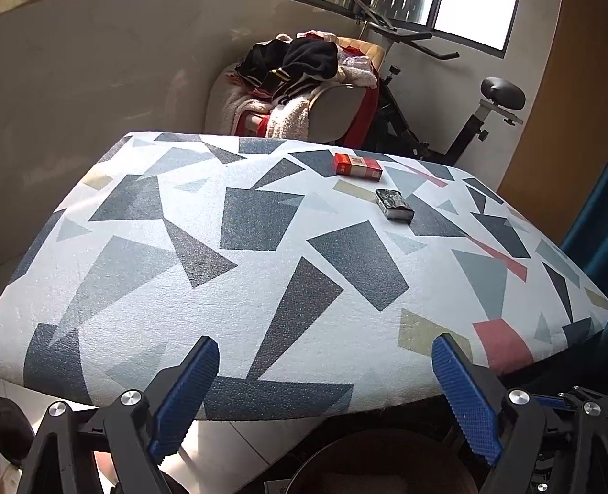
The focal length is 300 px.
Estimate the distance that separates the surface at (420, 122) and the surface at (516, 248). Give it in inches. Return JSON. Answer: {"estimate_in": 47.7}
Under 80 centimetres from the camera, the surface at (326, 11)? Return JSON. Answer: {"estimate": false}
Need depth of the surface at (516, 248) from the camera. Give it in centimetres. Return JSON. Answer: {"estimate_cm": 43.9}
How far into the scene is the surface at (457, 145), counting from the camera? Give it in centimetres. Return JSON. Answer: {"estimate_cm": 109.7}
